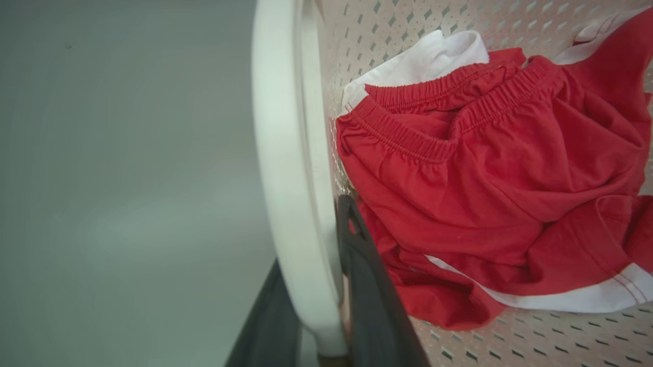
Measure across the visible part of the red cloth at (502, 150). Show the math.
True size ≈ 18.3 cm
Edges: (491, 51), (520, 308)
Size in pixels = √((520 - 491)² + (308 - 51)²) = 259 px
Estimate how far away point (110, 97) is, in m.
0.356
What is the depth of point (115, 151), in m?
0.355
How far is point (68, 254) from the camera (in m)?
0.319
